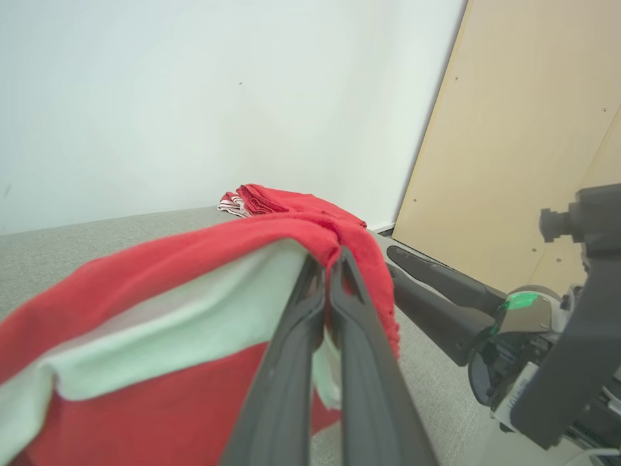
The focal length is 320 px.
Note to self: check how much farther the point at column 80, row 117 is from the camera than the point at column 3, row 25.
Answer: 100 mm
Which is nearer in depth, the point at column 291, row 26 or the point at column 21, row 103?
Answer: The point at column 21, row 103
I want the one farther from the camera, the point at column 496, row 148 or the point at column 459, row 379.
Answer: The point at column 496, row 148
